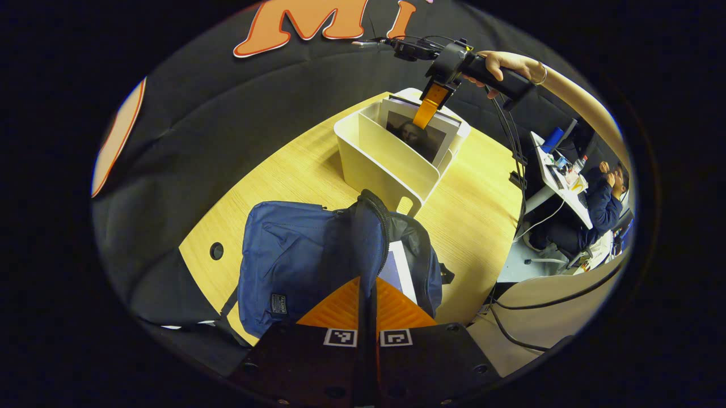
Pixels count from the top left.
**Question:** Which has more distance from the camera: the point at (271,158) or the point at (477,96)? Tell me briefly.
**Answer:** the point at (477,96)

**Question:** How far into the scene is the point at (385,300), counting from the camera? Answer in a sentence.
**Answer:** It's about 10.1 cm away.

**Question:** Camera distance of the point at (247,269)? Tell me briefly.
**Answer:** Depth: 26.0 cm.

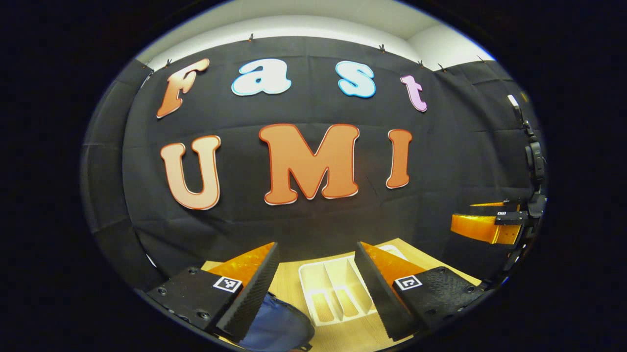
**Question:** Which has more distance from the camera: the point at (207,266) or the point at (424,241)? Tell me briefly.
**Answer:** the point at (424,241)

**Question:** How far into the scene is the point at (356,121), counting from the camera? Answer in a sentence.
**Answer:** It's about 51.2 cm away.

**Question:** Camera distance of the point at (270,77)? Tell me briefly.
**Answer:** Depth: 42.1 cm.

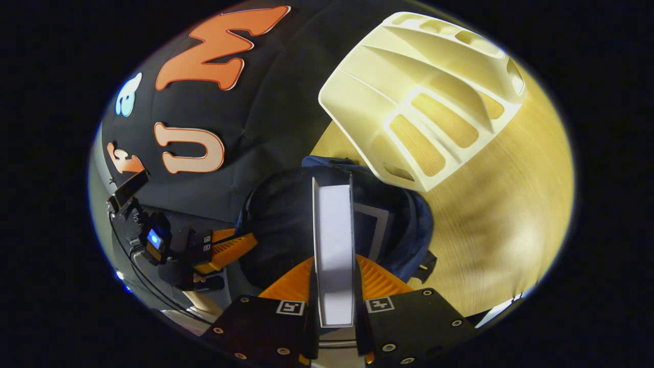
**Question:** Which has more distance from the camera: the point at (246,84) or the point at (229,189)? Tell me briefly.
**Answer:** the point at (229,189)

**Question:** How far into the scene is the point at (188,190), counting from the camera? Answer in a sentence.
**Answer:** It's about 54.6 cm away.

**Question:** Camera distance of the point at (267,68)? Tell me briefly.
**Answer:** Depth: 30.1 cm.

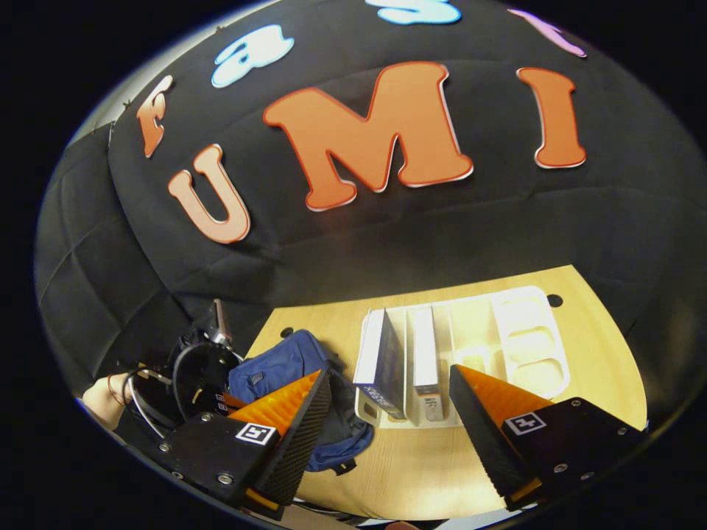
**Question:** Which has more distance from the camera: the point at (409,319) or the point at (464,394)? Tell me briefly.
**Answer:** the point at (409,319)

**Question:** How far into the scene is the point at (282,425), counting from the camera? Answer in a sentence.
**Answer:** It's about 7.8 cm away.

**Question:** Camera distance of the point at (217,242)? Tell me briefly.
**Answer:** Depth: 64.7 cm.

